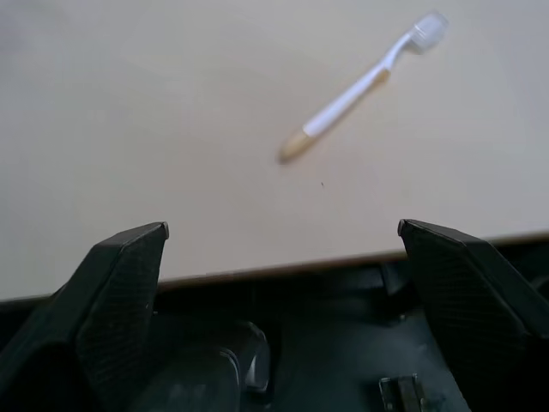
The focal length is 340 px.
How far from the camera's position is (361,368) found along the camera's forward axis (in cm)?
85.7

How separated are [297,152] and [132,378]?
0.184 meters

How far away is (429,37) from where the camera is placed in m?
0.273

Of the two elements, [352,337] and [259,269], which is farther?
[352,337]

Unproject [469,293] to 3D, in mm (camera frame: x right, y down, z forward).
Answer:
(41, 18, 69)

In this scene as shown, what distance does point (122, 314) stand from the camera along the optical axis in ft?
0.230

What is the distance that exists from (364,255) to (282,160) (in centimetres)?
8.4

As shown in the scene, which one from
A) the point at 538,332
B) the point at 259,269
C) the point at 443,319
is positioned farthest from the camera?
the point at 259,269

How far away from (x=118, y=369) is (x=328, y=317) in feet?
2.815

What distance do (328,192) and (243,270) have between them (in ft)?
0.240

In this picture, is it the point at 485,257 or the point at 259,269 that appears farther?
the point at 259,269

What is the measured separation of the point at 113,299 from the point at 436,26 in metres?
0.317

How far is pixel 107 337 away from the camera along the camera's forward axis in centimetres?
6.4

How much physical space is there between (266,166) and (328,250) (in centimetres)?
7.1

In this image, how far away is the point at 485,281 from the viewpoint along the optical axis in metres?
0.065

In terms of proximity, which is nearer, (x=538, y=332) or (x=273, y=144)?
(x=538, y=332)

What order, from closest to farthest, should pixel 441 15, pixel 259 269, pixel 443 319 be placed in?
1. pixel 443 319
2. pixel 259 269
3. pixel 441 15

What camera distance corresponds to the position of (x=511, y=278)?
65 mm

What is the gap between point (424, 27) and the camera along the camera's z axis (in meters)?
0.277

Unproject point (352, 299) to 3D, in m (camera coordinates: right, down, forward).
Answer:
(0.205, 0.233, 0.839)

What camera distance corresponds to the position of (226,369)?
35.2 centimetres

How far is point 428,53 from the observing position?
0.873 feet

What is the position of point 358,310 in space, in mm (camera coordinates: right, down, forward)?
(227, 267, 858)
